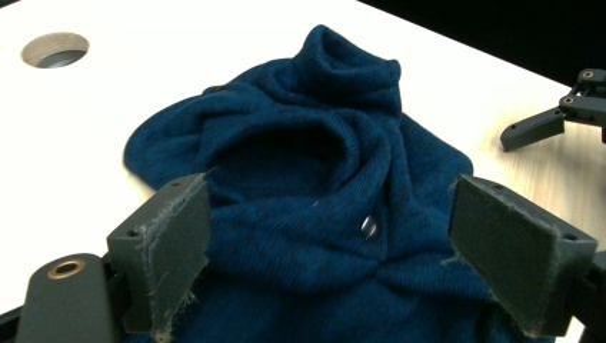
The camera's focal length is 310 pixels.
How far into the scene is the bunched cloth at (322, 143), counting from the camera? Roughly is fine. 175 millimetres
Who's closer to the camera, pixel (57, 93) or pixel (300, 283)? pixel (300, 283)
dist pixel (379, 193) to the bunched cloth at (322, 143)? Roughly is fine. 42 millimetres
So how far away from us is the small button at (369, 226) in this picture? Roughly is fine. 153 millimetres
Find the depth of pixel (15, 262). Roughly is fine. 164 millimetres
What depth would a depth sensor at the camera report for pixel (379, 193)? Roughly is fine. 159 millimetres
Which sits further from the lens, pixel (353, 222) or pixel (366, 83)? pixel (366, 83)
How far is pixel (192, 317) from where the picture was taken? Roughly is fine. 141 millimetres
